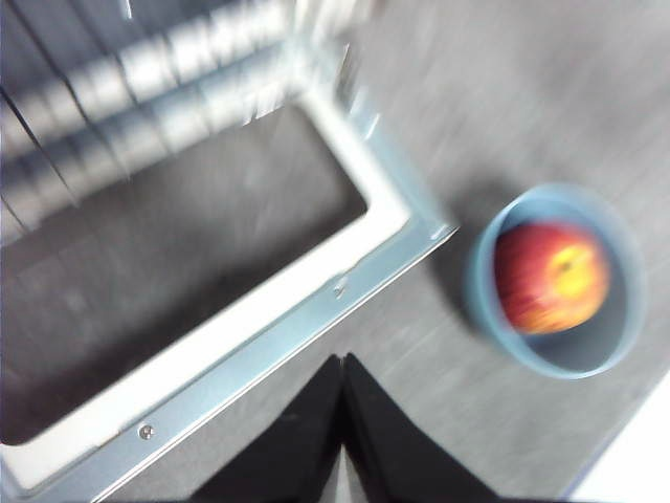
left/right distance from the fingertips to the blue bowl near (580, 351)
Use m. right: 0.159 meters
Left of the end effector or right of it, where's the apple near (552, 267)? right
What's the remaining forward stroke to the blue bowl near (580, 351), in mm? approximately 172 millimeters
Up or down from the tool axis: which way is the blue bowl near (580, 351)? down
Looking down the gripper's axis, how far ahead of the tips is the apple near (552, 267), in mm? approximately 174 millimeters
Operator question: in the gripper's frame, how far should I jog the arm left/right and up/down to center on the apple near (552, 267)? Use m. right: 0.131 meters, down: 0.044 meters
